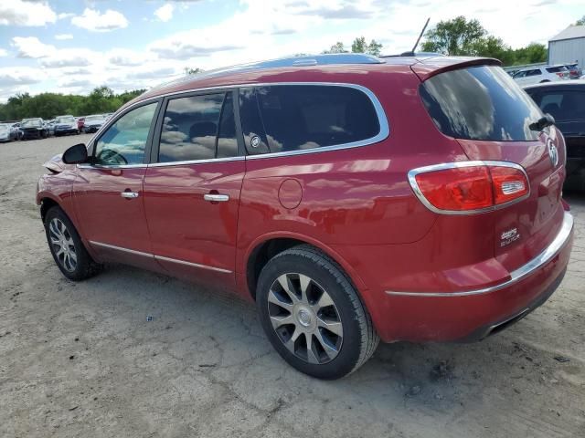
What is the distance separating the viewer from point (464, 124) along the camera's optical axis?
2.50 meters

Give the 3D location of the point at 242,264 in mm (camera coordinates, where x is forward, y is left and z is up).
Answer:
(3223, 319, -290)

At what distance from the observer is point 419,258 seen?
2434 millimetres

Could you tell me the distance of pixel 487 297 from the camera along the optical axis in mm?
2383

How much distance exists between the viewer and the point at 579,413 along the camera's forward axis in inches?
101

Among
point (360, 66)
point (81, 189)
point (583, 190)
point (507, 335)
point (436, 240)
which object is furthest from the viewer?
point (583, 190)

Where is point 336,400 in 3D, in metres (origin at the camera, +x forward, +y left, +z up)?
(2.84, -0.25, -1.03)

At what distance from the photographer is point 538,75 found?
95.7ft

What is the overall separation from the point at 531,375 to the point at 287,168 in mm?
1853

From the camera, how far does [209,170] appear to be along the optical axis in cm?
330

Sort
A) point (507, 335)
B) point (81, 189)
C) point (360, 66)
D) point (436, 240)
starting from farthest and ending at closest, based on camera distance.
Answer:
point (81, 189) → point (507, 335) → point (360, 66) → point (436, 240)

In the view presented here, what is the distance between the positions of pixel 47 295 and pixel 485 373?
12.8 ft

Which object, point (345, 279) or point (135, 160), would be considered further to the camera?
point (135, 160)

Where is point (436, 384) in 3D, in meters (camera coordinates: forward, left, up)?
(2.91, -0.83, -0.96)

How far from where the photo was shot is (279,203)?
2854mm

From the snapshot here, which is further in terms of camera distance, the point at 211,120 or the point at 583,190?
the point at 583,190

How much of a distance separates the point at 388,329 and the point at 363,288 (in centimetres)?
26

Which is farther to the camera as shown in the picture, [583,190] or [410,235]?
[583,190]

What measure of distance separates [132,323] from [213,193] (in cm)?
149

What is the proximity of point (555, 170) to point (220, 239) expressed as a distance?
207cm

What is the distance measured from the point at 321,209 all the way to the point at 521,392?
1504 millimetres

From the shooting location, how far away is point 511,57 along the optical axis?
226ft

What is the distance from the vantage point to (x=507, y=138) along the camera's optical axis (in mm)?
2594
